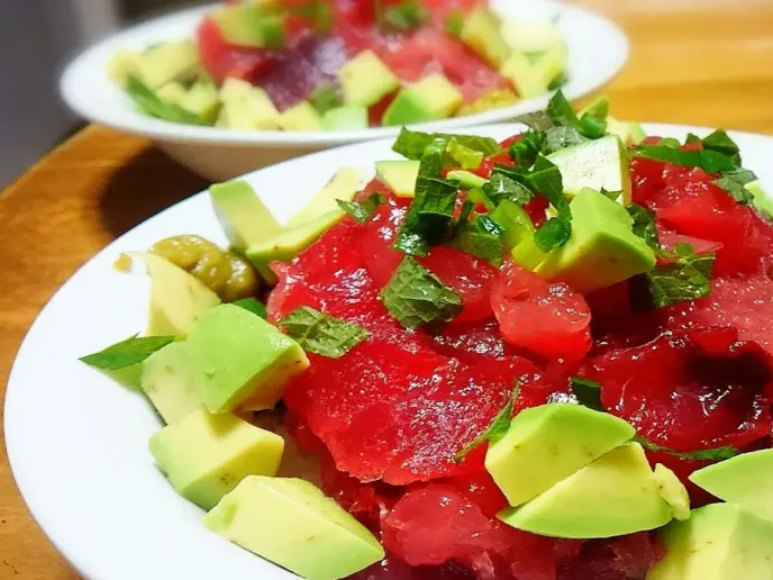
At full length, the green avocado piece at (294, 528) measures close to 3.0 cm.
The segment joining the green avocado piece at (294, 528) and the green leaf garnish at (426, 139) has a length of 10.8 cm.
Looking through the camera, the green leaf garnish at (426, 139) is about 33.2 cm away.
